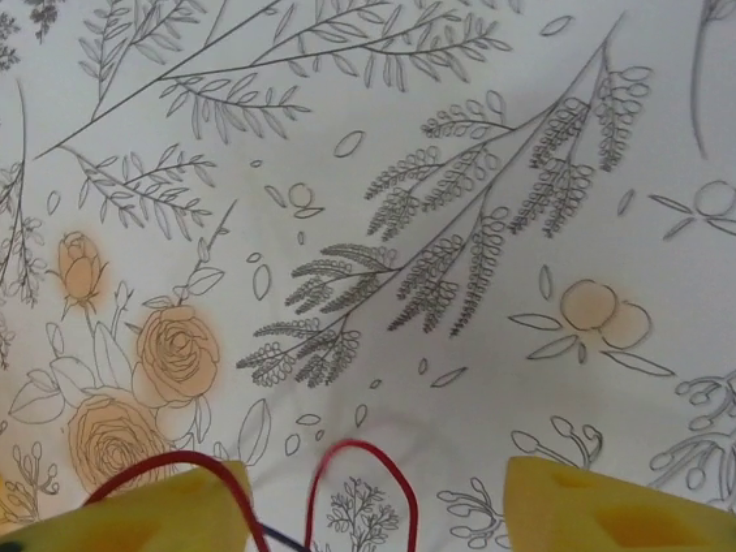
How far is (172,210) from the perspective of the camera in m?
0.132

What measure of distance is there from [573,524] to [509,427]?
44 mm

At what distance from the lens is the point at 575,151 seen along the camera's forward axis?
0.325 ft

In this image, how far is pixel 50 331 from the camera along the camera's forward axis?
0.152 meters

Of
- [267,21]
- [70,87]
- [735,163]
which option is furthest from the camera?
[70,87]

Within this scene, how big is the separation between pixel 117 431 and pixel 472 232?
4.62 inches

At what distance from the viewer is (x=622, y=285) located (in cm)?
9.9

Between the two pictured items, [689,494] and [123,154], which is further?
[123,154]

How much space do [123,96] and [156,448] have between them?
3.80 inches

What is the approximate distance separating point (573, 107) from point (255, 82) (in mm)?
70

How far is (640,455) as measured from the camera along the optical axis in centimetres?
10.1

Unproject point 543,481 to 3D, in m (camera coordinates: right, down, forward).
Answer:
(0.027, 0.032, 0.078)

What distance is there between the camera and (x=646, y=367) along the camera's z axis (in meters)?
0.099

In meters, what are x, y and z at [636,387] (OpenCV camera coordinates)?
(0.054, 0.022, 0.100)

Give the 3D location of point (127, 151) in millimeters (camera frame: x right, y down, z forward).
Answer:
(-63, -33, 134)

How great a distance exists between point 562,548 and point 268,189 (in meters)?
0.094

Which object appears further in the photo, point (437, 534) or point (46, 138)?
point (46, 138)

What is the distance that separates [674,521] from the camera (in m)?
0.066

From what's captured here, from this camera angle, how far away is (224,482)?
81 mm

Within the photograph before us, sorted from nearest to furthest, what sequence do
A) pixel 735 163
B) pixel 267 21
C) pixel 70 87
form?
pixel 735 163
pixel 267 21
pixel 70 87

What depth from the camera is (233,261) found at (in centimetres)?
12.7

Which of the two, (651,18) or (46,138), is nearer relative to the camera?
(651,18)
